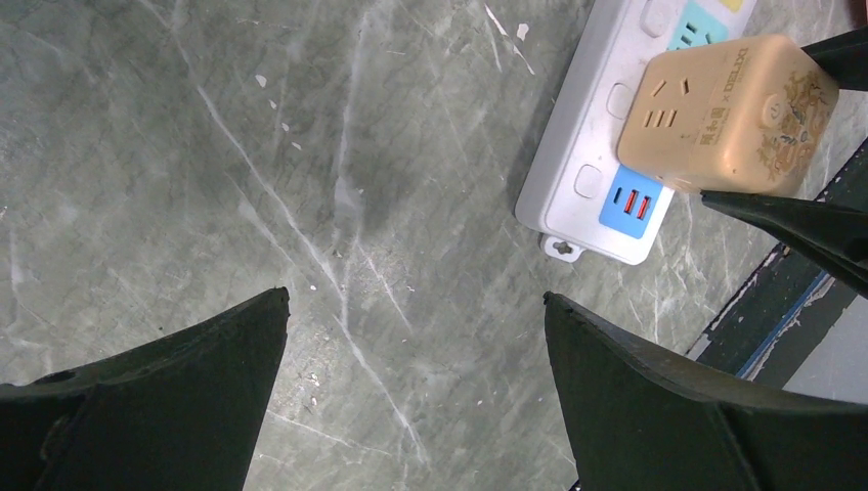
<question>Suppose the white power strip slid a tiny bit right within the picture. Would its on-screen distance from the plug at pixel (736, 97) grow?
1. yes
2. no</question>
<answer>2</answer>
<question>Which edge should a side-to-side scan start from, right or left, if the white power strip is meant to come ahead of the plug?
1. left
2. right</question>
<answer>1</answer>
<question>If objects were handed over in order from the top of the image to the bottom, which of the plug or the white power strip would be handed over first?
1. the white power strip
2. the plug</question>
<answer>2</answer>
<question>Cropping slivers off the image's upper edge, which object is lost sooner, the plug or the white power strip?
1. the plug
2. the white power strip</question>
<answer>1</answer>
